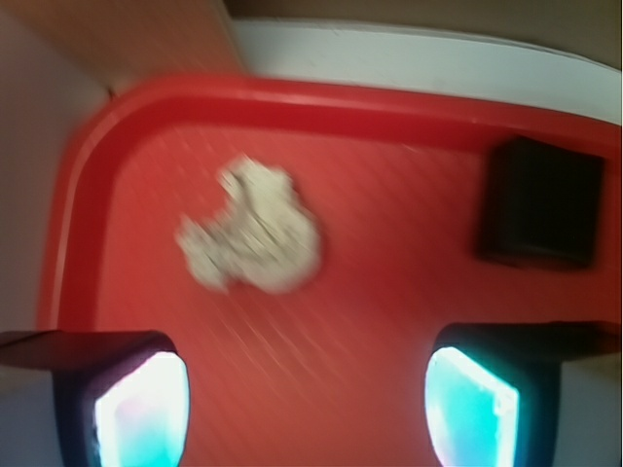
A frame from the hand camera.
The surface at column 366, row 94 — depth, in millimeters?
147 millimeters.
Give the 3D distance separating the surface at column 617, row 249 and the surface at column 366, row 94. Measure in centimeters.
14.5 centimeters.
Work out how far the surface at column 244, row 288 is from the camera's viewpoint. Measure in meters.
0.162 meters.
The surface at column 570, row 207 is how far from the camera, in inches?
5.0 inches.
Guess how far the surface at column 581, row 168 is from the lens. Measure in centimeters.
12.8 centimeters.
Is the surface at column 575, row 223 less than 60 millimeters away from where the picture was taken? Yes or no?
No.
